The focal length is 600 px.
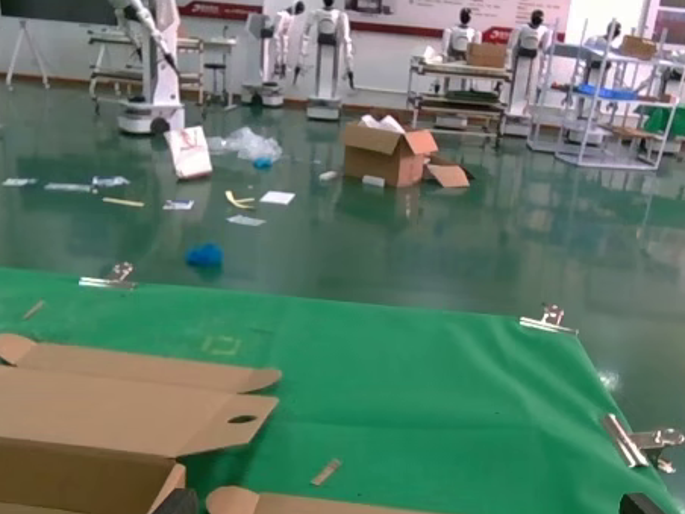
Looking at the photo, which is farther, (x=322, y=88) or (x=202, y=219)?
(x=322, y=88)

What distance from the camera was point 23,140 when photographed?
182.25 inches

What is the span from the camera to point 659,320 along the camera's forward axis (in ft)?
8.294

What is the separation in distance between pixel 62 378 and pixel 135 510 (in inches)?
8.15

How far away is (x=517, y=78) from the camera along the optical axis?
581.1 cm

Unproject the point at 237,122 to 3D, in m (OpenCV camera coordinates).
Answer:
(-1.012, -1.304, 5.784)

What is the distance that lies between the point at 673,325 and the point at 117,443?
2596mm

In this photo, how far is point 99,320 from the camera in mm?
723

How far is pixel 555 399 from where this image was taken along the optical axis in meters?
0.608

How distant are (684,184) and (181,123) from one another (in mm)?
4231

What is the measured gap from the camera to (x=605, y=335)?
2.399m

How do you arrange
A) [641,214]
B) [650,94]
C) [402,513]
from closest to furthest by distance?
1. [402,513]
2. [641,214]
3. [650,94]

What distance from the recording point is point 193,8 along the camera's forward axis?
238.08 inches

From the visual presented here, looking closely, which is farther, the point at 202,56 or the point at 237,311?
the point at 202,56

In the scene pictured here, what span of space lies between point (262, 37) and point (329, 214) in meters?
3.208

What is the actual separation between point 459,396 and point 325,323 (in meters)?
0.205

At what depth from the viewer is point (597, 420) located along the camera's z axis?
0.577 metres

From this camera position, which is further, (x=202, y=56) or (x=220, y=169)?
(x=202, y=56)

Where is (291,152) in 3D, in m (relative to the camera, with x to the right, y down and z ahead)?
(-0.416, -0.867, 4.948)

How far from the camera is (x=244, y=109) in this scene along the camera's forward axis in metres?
6.285

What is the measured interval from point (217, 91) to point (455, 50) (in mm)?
2556

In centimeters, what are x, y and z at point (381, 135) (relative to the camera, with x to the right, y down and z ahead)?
(27.6, -85.8, 419.1)

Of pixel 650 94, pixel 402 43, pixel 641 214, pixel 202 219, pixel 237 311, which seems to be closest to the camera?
pixel 237 311
